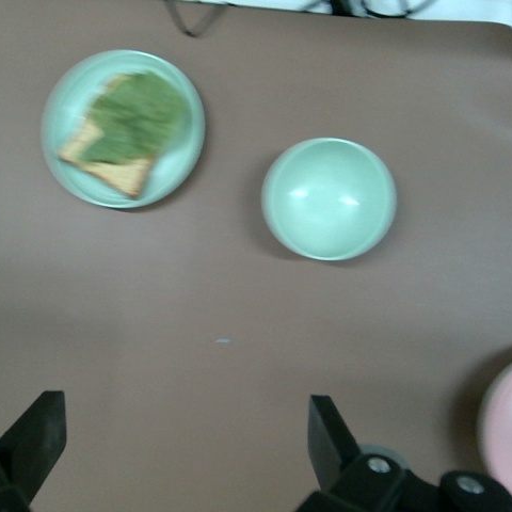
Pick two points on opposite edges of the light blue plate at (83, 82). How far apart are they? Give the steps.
True span ≈ 20.0 cm
Edges: (123, 50), (123, 207)
Span in the image = 207 - 50 = 157 px
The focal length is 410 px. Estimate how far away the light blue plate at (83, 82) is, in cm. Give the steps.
Depth = focal length · true span / span in the image = 410 · 20.0 / 157 = 52.2 cm
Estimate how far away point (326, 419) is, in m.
0.13
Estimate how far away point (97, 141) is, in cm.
50.4
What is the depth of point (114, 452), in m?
0.52
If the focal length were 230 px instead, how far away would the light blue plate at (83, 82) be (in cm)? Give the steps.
Depth = focal length · true span / span in the image = 230 · 20.0 / 157 = 29.3 cm
